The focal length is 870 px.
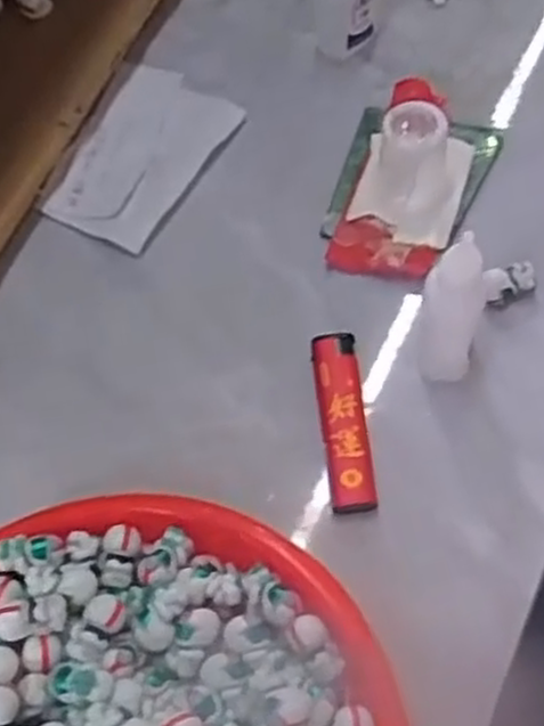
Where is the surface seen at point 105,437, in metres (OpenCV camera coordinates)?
(-0.071, 0.032, 0.372)

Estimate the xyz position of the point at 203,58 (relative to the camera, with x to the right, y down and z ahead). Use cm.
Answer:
(-3.5, -15.6, 47.3)

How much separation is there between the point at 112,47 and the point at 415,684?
34.8cm

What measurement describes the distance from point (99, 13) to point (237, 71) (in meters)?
0.079

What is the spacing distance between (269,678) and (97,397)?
153 millimetres

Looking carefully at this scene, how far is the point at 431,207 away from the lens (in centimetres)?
40.8

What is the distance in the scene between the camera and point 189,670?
0.295m

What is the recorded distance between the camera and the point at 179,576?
1.013ft

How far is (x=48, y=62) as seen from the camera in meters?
0.467

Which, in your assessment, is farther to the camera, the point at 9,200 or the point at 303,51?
the point at 303,51

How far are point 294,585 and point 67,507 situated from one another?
3.62 inches

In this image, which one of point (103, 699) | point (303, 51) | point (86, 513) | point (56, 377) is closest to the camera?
point (103, 699)

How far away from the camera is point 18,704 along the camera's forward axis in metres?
0.279

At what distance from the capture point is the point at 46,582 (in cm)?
30.0

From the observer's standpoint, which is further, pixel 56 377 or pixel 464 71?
pixel 464 71

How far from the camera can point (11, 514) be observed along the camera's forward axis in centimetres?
36.3

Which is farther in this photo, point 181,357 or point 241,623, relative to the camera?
point 181,357

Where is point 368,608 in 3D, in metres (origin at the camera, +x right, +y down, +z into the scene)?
(0.037, 0.094, 0.325)

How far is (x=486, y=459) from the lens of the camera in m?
0.344

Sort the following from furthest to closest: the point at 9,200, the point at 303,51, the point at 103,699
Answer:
the point at 303,51
the point at 9,200
the point at 103,699

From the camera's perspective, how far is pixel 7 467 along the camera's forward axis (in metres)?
0.368

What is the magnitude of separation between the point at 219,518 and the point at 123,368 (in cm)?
9.7

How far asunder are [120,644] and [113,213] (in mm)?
213
